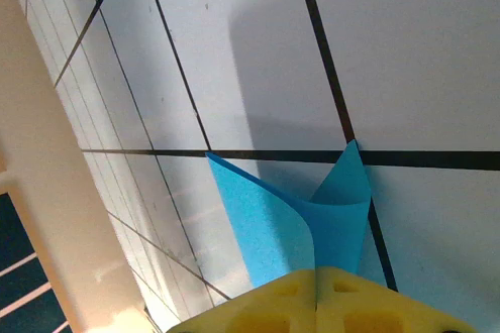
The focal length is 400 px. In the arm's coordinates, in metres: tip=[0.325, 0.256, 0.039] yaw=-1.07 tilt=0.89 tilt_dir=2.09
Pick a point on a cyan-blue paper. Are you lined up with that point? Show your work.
Cyan-blue paper: pixel (287, 234)
Going straight down, the gripper lands at: (369, 254)
Error right in the image ≈ -0.016 m
Error up in the image ≈ 0.004 m
Image right, in the arm's axes = (cos(yaw), sin(yaw)) = (cos(-1.07), sin(-1.07)) = (0.480, -0.877)
Image up, in the arm's axes = (-sin(yaw), cos(yaw)) = (0.877, 0.480)
Move = error right · image right + error up · image up = -0.016 · (0.480, -0.877) + 0.004 · (0.877, 0.480) = (-0.004, 0.016) m
Target = tip + move = (0.325, 0.256) + (-0.004, 0.016) = (0.321, 0.272) m
Length of the move = √((-0.004)² + 0.016²) = 0.016 m
Lined up (within 0.02 m)? 0.016 < 0.02, so yes
